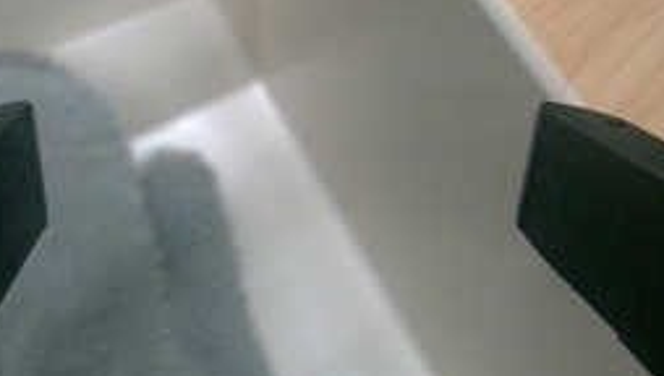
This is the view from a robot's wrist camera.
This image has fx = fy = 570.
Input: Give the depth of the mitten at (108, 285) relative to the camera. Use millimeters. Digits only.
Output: 203
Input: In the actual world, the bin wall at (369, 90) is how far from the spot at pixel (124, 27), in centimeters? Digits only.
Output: 13.2
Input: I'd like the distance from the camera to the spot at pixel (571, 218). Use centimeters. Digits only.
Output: 9.3
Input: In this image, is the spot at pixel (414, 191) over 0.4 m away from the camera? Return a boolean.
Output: False
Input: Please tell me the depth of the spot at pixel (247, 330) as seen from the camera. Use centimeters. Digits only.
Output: 22.9
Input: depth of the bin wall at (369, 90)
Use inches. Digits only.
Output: 7.6
